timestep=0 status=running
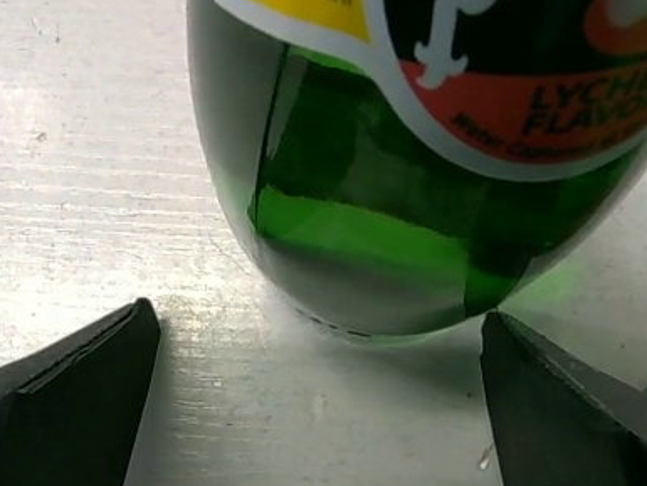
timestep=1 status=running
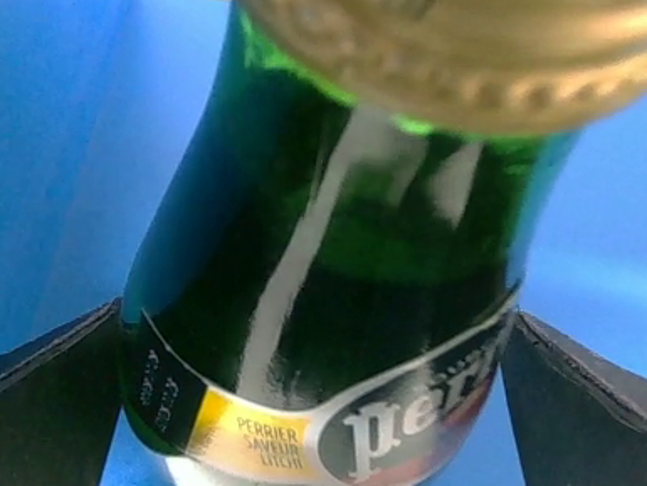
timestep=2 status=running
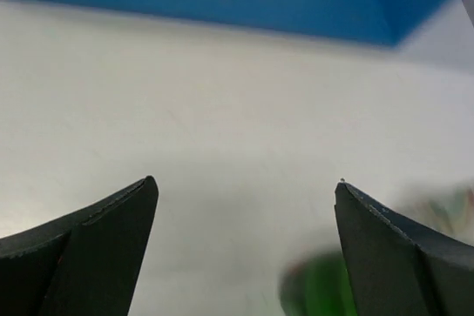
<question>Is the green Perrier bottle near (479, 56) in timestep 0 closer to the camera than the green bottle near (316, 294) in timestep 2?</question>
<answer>yes</answer>
